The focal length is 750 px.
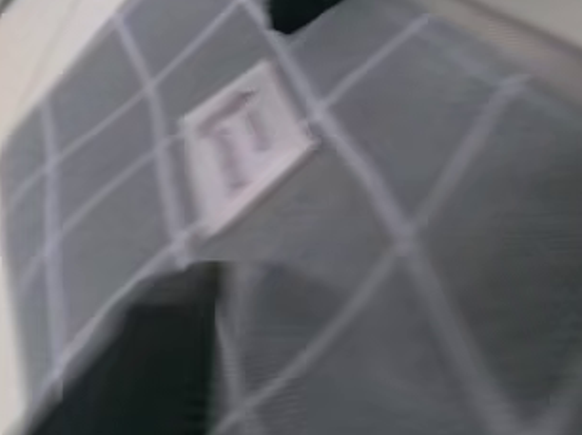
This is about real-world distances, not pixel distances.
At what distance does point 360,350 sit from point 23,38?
30.7 centimetres

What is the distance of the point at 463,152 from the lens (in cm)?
10.7

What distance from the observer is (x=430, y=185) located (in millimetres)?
108

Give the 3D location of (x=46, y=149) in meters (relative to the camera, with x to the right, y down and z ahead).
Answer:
(-0.072, -0.020, 0.222)

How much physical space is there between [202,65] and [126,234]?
0.149 ft

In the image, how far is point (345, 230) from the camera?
0.117 m

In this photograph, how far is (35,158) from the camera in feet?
0.736

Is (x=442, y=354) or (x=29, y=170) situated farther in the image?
(x=29, y=170)

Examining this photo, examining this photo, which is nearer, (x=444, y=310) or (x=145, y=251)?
(x=444, y=310)

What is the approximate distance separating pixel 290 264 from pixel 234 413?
2.7 centimetres

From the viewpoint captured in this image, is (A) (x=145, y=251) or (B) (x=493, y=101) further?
(A) (x=145, y=251)

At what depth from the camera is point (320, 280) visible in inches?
4.52

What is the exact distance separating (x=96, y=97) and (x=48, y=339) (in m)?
0.082

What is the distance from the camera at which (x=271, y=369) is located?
10.9 centimetres

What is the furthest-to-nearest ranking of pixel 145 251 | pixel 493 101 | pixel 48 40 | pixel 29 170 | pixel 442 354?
pixel 48 40, pixel 29 170, pixel 145 251, pixel 493 101, pixel 442 354

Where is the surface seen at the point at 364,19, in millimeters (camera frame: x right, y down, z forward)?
(14, -38, 145)

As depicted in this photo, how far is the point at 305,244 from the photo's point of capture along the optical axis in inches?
4.85

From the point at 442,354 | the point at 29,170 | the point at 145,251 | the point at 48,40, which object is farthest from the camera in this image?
the point at 48,40

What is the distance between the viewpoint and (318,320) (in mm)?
109

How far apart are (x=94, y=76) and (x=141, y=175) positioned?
6.5 cm

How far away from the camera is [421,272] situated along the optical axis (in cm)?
9.9

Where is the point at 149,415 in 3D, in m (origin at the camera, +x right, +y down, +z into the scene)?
(-0.013, 0.018, 0.069)

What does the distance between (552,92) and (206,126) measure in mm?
84
